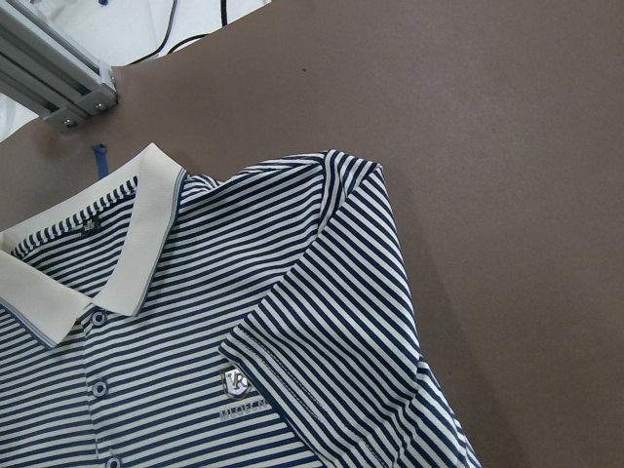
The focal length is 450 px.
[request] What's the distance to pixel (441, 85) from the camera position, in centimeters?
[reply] 30.2 centimeters
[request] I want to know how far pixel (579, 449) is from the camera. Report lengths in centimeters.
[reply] 22.3 centimeters
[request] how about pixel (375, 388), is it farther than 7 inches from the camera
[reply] yes
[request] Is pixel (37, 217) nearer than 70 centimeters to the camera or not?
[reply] yes
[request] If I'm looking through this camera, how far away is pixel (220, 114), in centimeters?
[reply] 35.5 centimeters
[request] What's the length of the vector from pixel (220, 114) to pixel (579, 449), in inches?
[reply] 12.4 inches
